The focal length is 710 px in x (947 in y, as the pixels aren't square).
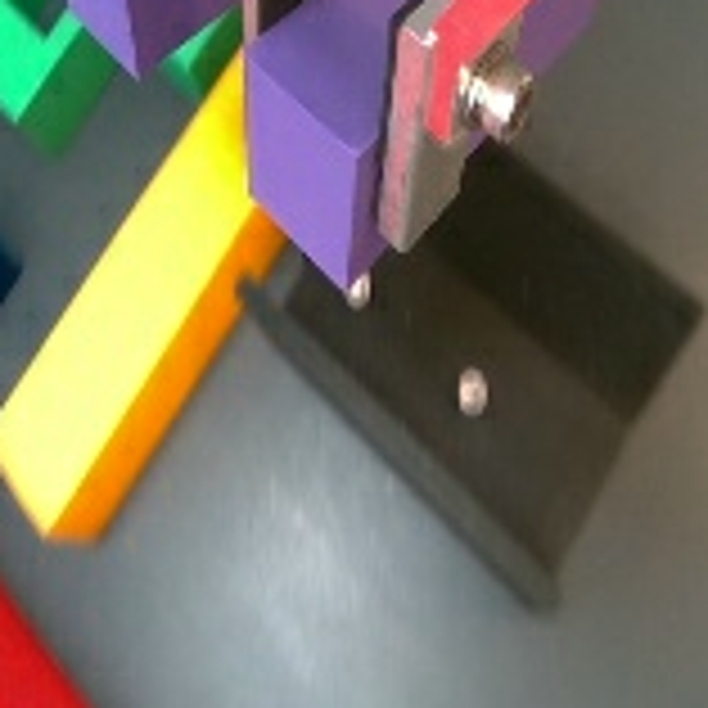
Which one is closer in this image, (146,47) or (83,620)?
(146,47)

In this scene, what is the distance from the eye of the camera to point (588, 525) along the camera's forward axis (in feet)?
0.824

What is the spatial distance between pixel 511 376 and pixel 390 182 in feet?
0.447

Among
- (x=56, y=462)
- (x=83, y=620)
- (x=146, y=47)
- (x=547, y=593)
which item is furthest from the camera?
(x=83, y=620)

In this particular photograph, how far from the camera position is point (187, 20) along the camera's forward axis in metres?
0.181

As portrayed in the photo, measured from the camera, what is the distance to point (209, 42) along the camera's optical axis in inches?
10.70

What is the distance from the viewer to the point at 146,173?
0.969 ft

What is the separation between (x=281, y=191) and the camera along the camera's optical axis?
0.486 ft

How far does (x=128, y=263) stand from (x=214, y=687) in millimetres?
118

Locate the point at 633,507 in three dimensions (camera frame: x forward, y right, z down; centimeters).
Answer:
(25.1, 9.5, 3.9)

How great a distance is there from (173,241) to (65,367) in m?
0.051

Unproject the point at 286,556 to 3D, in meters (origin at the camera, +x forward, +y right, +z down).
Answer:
(0.261, -0.025, 0.055)

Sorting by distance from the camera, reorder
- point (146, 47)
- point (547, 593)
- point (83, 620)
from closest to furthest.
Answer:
point (146, 47), point (547, 593), point (83, 620)

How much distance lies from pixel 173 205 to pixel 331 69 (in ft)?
0.416

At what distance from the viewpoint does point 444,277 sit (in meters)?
0.265

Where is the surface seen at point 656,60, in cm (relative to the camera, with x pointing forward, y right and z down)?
(27.7, 11.8, -8.6)

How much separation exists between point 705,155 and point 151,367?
211 mm

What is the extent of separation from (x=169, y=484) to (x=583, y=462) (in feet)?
0.495

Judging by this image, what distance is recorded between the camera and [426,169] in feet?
0.425

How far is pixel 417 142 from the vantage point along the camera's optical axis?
0.123 metres

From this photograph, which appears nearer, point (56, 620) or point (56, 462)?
point (56, 462)

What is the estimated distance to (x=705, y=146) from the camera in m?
0.269

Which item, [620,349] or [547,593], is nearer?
[547,593]
